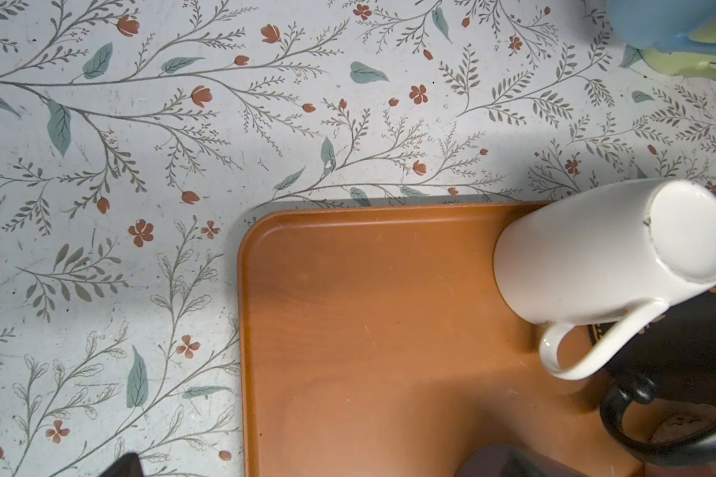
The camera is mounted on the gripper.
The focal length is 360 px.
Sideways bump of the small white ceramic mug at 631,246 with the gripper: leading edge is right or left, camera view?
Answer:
Right
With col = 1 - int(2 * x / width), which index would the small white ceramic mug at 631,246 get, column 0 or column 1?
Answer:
Column 0
